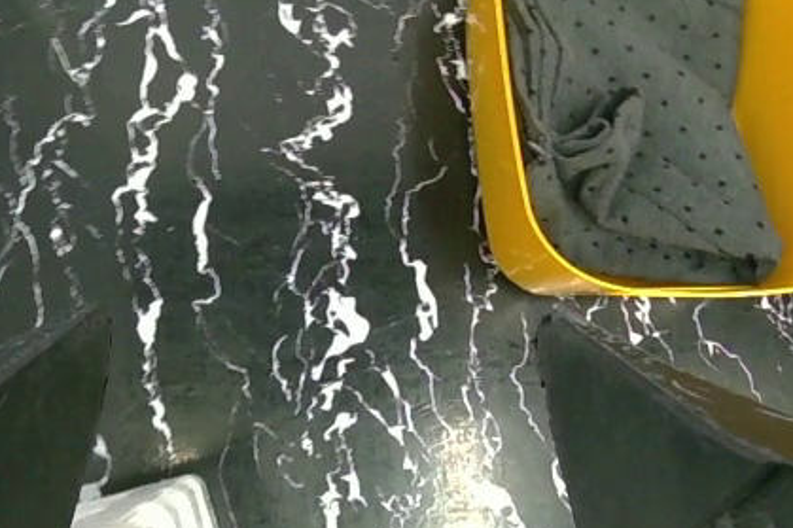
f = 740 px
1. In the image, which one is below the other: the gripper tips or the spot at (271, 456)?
the spot at (271, 456)
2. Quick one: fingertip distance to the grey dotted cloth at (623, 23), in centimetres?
43.6
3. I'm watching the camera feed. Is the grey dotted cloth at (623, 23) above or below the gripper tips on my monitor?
above
